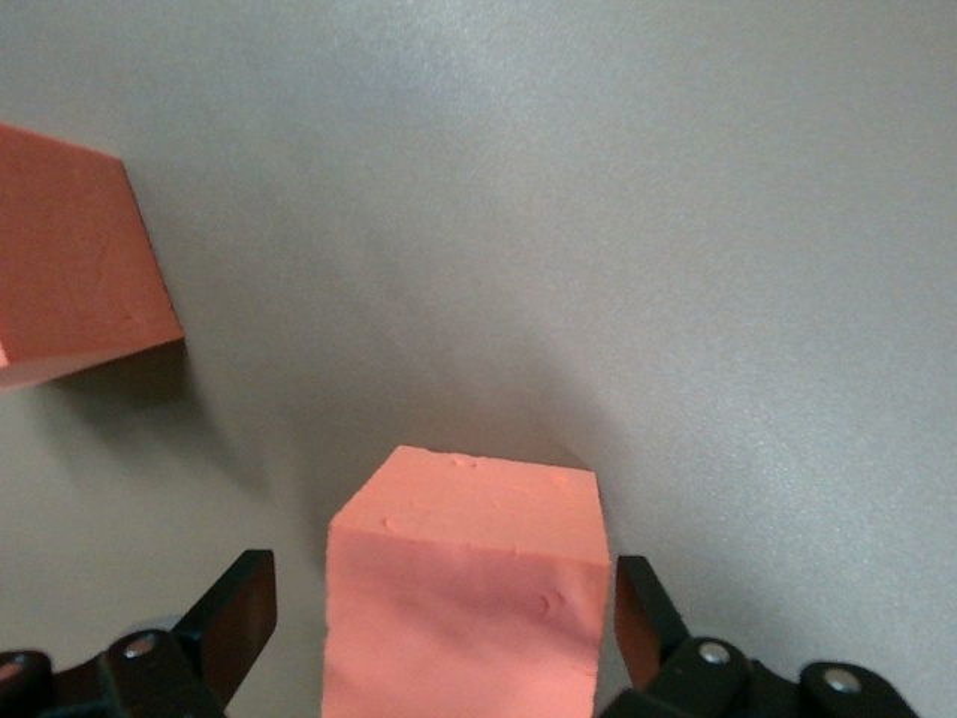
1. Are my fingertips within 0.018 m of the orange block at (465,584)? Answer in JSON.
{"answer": false}
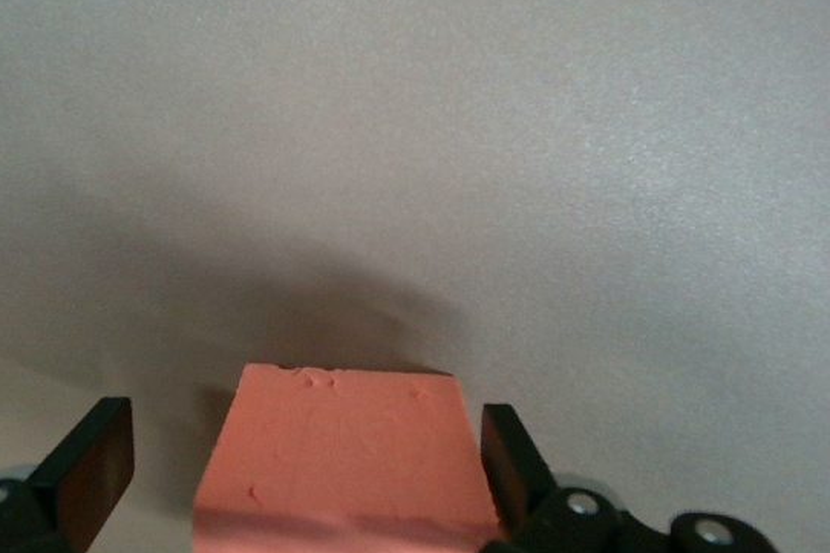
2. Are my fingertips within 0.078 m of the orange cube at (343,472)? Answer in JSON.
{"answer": true}
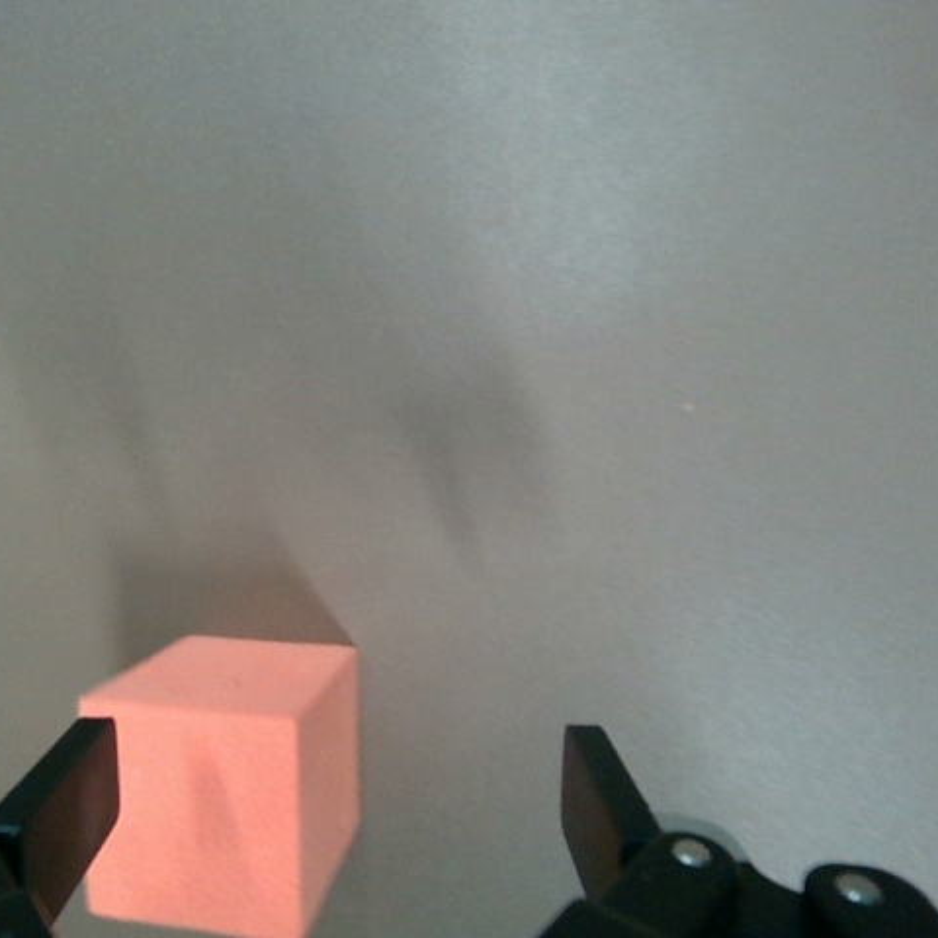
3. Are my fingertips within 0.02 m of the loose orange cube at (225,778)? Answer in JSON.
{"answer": false}
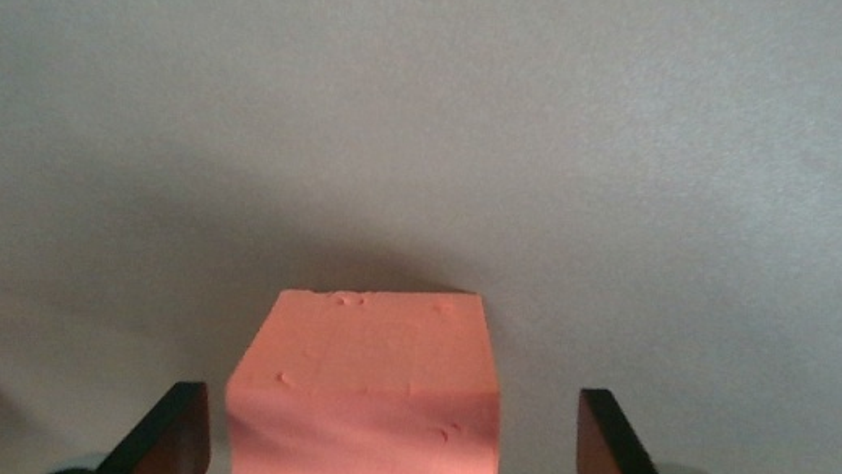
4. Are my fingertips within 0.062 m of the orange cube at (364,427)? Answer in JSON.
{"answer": true}
